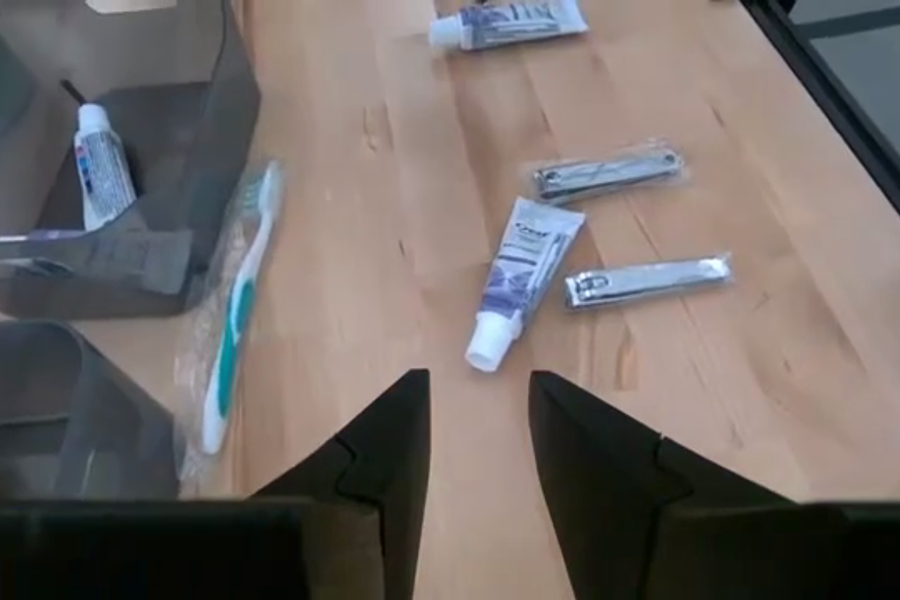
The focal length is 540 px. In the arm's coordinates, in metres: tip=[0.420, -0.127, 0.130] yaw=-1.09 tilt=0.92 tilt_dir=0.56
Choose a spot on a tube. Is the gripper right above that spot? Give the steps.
Tube: at (545, 225)
Going straight down, the gripper lands at: (490, 524)
Gap right in the picture ~ 0.036 m
Gap up in the picture ~ 0.140 m
Picture right, in the arm's axes = (cos(yaw), sin(yaw)) = (cos(-1.09), sin(-1.09)) = (0.462, -0.887)
Picture up, in the arm's axes = (-sin(yaw), cos(yaw)) = (0.887, 0.462)
Move = gap right * picture right + gap up * picture up = 0.036 * (0.462, -0.887) + 0.140 * (0.887, 0.462) = (0.141, 0.033) m
New position = tip + move = (0.420, -0.127) + (0.141, 0.033) = (0.561, -0.094) m
Length of the move = sqrt(0.141**2 + 0.033**2) = 0.145 m
Lined up (within 0.02 m)? 0.145 >= 0.02, so no
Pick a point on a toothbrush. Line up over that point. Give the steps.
Toothbrush: at (264, 200)
Going straight down, the gripper lands at: (490, 524)
Gap right in the picture ~ -0.116 m
Gap up in the picture ~ 0.167 m
Picture right, in the arm's axes = (cos(yaw), sin(yaw)) = (cos(-1.09), sin(-1.09)) = (0.462, -0.887)
Picture up, in the arm's axes = (-sin(yaw), cos(yaw)) = (0.887, 0.462)
Move = gap right * picture right + gap up * picture up = -0.116 * (0.462, -0.887) + 0.167 * (0.887, 0.462) = (0.095, 0.180) m
New position = tip + move = (0.420, -0.127) + (0.095, 0.180) = (0.515, 0.053) m
Length of the move = sqrt(0.095**2 + 0.180**2) = 0.204 m
Already lined up (within 0.02 m)? 0.204 >= 0.02, so no
